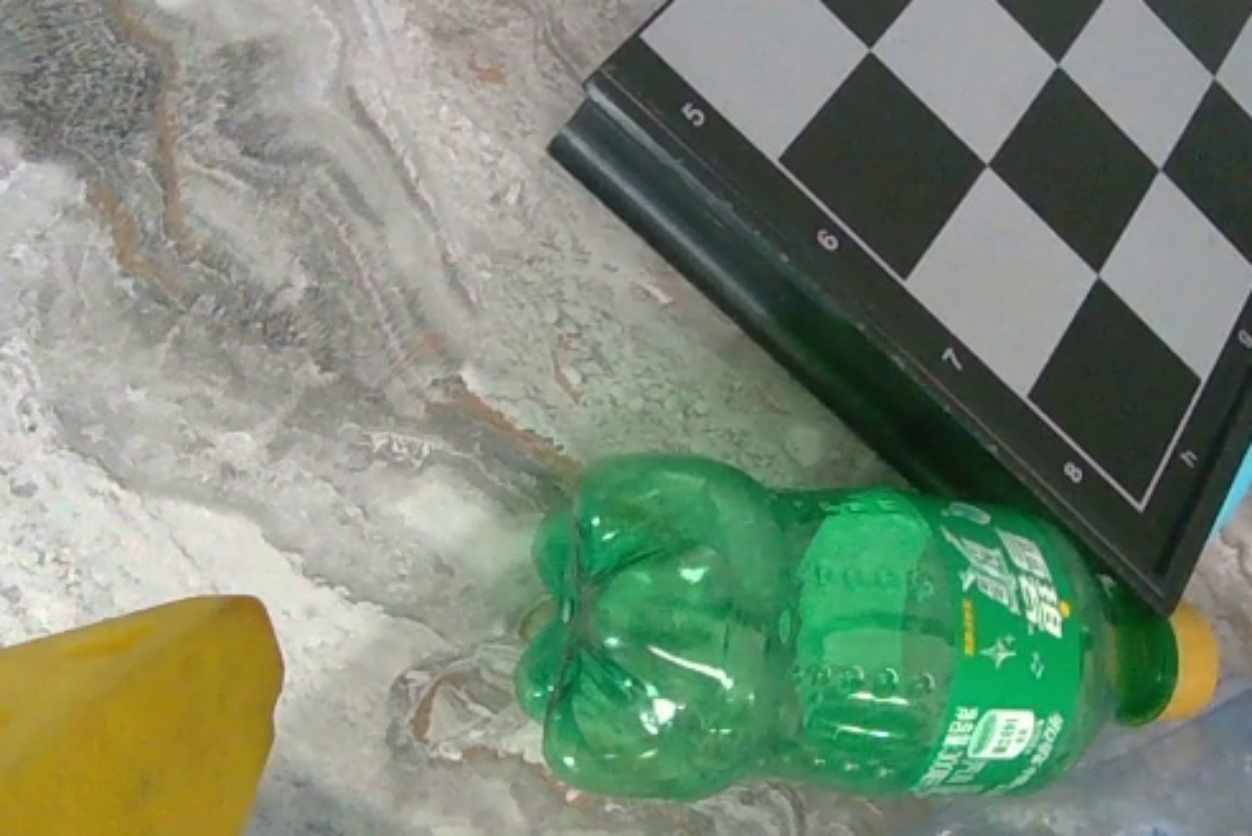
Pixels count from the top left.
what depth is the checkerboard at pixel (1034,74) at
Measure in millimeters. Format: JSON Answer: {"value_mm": 253}
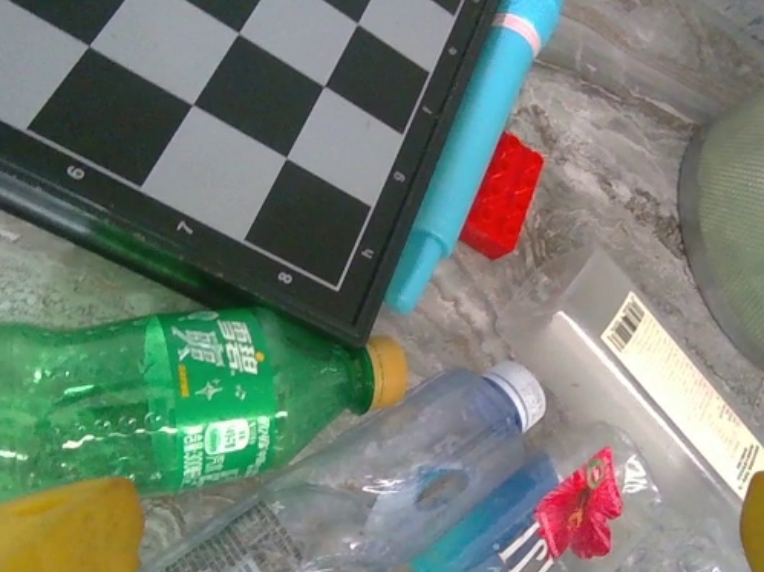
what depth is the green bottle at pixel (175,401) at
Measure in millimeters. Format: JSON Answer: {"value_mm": 181}
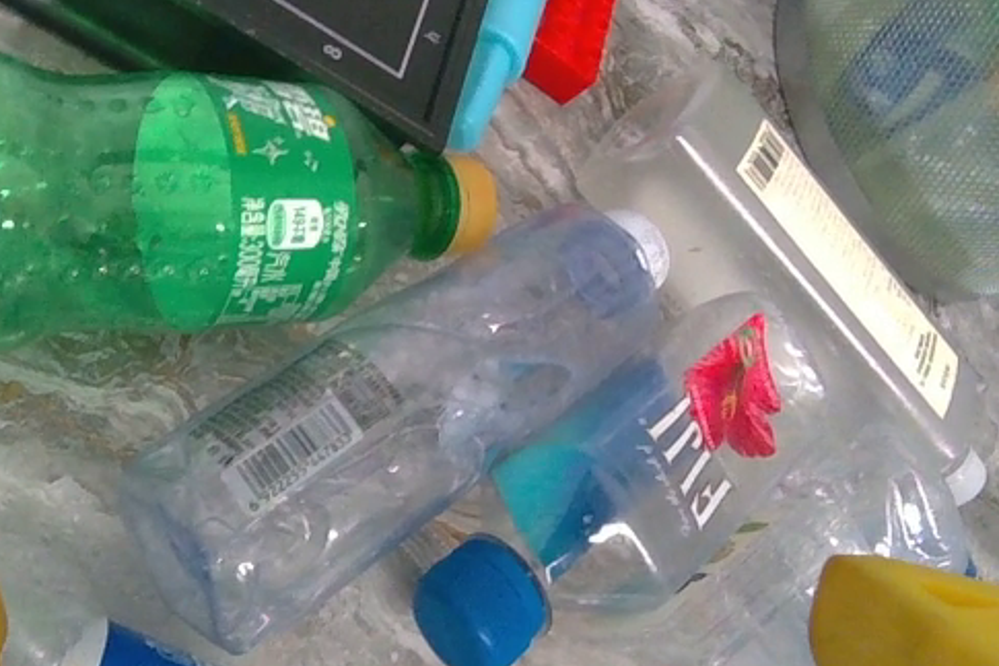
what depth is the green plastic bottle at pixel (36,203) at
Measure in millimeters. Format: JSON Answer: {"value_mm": 150}
